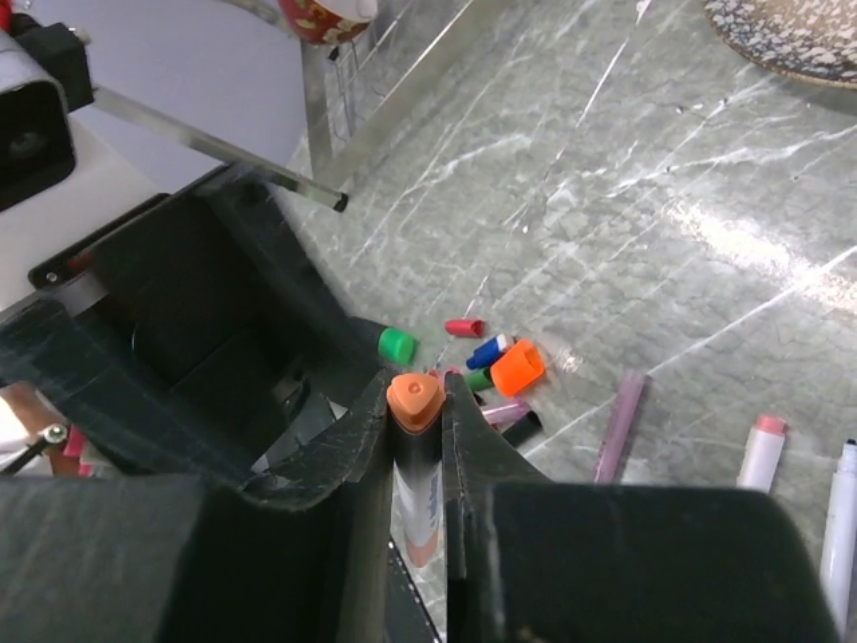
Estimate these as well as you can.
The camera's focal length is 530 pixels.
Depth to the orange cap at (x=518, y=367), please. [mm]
334 millimetres
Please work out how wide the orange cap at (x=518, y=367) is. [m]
0.024 metres
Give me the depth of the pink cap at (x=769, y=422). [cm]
22.5 centimetres
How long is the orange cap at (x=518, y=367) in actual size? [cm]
3.6 centimetres
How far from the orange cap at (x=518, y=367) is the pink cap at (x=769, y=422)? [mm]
143 millimetres
